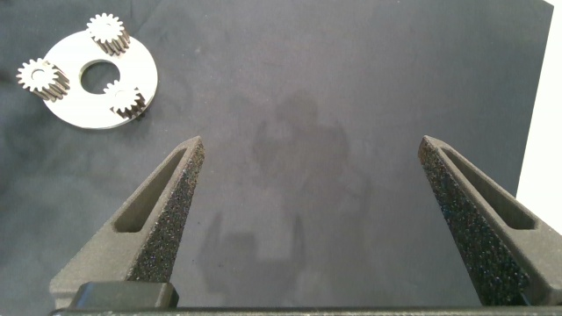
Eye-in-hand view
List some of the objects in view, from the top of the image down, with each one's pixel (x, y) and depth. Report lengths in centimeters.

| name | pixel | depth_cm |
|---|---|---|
| small metal gear | [109, 33] | 34.5 |
| silver planetary gear carrier | [55, 77] | 33.9 |
| small metal gear | [42, 78] | 33.2 |
| small metal gear | [130, 102] | 34.8 |

